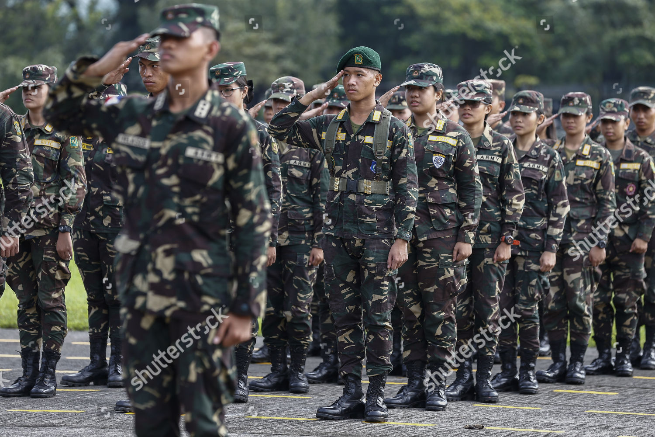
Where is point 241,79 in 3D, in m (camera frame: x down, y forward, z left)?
(-1.13, 14.16, 0.69)

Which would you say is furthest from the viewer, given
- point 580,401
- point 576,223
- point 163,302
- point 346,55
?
point 576,223

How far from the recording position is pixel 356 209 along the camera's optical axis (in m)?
12.4

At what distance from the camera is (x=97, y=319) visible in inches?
588

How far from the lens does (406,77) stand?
1412cm

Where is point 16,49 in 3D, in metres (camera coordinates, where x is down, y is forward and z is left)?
(-7.49, 77.69, 13.80)

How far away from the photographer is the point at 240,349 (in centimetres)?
1421

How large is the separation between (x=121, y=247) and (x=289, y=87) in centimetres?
982

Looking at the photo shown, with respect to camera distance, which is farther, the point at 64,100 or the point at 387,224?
the point at 387,224

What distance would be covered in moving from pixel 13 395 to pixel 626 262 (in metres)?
7.36

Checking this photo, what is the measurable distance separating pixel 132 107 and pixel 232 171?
605mm

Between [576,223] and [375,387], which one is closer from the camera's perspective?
[375,387]

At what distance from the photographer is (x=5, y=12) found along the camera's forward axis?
78562 mm

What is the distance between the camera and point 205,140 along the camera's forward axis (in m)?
7.54

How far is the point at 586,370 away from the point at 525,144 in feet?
8.73

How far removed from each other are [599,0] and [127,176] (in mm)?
73143

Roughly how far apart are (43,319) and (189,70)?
6.89 m

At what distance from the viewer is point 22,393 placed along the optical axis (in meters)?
13.8

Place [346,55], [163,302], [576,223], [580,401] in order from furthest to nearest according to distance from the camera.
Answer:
[576,223] → [580,401] → [346,55] → [163,302]

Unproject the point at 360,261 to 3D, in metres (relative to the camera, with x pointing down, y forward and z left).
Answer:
(0.31, 12.55, -0.24)

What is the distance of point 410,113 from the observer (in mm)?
19375

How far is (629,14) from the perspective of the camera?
258 ft
